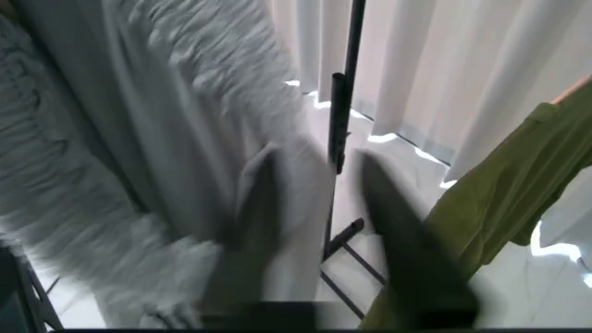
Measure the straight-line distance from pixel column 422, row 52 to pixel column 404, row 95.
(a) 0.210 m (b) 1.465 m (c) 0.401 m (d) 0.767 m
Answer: a
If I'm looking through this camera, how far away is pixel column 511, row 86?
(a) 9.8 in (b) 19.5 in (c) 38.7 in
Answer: c
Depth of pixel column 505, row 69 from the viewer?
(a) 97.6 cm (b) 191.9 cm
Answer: a
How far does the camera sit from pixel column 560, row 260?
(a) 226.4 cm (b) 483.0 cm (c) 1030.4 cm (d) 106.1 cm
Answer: d
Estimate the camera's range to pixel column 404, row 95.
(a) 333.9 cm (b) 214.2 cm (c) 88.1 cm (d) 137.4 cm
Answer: d
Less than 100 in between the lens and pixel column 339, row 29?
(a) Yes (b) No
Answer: a
